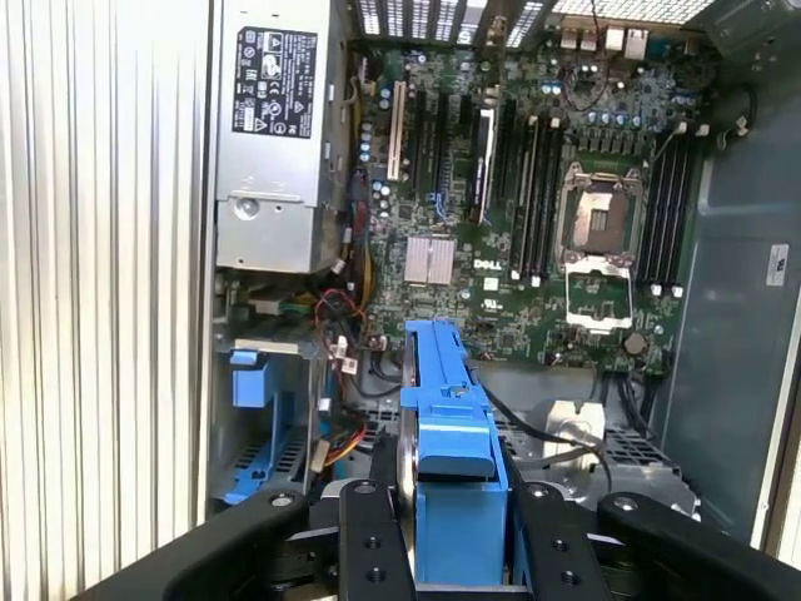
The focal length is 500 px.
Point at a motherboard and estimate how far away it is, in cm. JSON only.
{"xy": [551, 188], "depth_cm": 46.5}
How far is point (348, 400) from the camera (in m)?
0.506
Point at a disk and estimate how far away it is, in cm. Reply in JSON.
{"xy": [451, 438], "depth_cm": 11.5}
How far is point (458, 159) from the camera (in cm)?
46.4
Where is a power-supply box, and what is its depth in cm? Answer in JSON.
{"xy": [277, 139], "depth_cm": 31.8}
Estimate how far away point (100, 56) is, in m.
0.476
